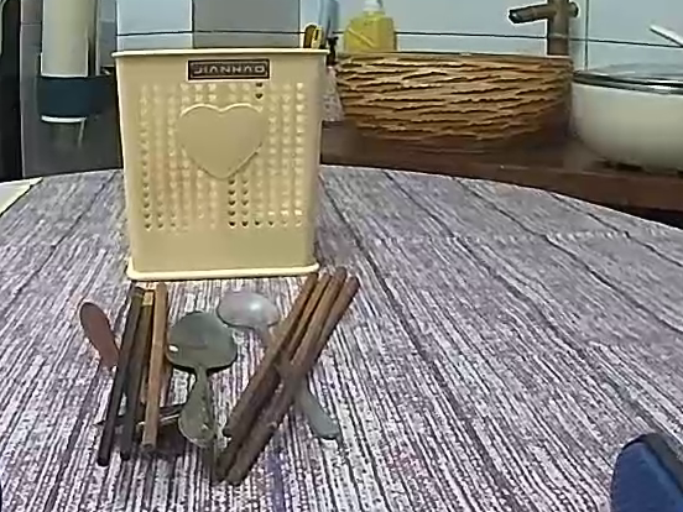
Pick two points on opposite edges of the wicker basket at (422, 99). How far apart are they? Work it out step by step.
Real size ~ 13.5 cm
Edge pixels: (453, 53), (453, 147)
Size in pixels = 147 - 53 = 94 px
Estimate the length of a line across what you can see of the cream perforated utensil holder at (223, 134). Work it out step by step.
Real size ~ 13.1 cm
Edge pixels: (124, 165), (319, 161)
Size in pixels = sqrt((319 - 124)**2 + (165 - 161)**2) = 195 px
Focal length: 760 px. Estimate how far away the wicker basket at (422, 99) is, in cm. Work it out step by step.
Depth = focal length * real size / size in pixels = 760 * 13.5 / 94 = 109.1 cm
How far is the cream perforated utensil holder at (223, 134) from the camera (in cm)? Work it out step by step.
Depth = focal length * real size / size in pixels = 760 * 13.1 / 195 = 51.1 cm
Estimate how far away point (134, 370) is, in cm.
33.8
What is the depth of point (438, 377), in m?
0.365
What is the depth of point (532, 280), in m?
0.512
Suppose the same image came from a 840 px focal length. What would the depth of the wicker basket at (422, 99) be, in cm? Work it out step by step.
Depth = focal length * real size / size in pixels = 840 * 13.5 / 94 = 120.6 cm
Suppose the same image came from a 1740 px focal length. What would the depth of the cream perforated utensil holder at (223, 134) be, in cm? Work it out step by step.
Depth = focal length * real size / size in pixels = 1740 * 13.1 / 195 = 116.9 cm
